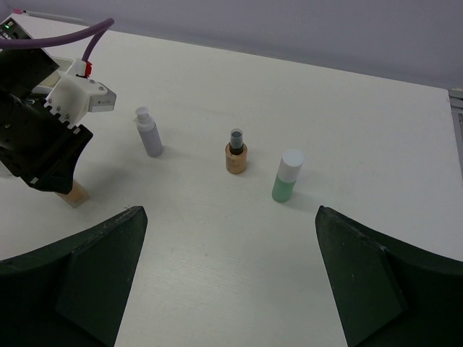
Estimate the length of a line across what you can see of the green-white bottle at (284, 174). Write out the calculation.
Physical span ≈ 2.7 cm
Edge pixels: (278, 172), (296, 178)
Apparent span = sqrt((296 - 278)^2 + (178 - 172)^2) = 19 px
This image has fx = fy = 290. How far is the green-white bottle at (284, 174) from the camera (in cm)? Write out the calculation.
Depth = focal length * physical span / apparent span = 290 * 2.7 / 19 = 41.2 cm
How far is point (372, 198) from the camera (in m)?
0.48
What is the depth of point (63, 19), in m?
0.76
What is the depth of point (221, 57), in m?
0.66
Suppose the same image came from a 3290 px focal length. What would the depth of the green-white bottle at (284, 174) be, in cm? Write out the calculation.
Depth = focal length * physical span / apparent span = 3290 * 2.7 / 19 = 467.5 cm
